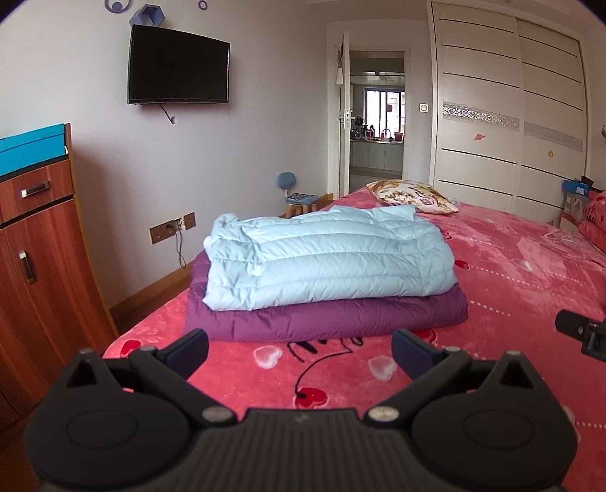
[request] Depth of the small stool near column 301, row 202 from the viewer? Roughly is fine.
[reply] about 225 cm
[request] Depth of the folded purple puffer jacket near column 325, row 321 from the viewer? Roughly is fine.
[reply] about 41 cm
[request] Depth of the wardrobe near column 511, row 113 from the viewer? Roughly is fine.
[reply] about 161 cm
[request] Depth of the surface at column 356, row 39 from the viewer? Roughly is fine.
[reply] about 224 cm
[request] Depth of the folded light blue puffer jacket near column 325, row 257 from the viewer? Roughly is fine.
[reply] about 40 cm
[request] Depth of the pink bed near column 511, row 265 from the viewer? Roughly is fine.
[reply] about 67 cm
